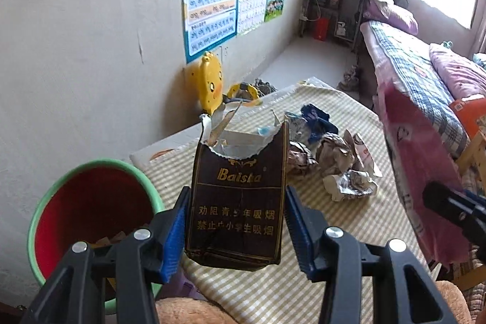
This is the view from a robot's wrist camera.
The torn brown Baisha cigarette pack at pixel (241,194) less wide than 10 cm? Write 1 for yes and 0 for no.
1
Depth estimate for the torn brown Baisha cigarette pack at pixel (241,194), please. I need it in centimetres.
9.9 cm
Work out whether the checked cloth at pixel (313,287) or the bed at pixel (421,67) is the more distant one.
The bed
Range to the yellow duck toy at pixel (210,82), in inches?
30.7 in
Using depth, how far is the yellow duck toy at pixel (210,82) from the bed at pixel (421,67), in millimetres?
1012 mm
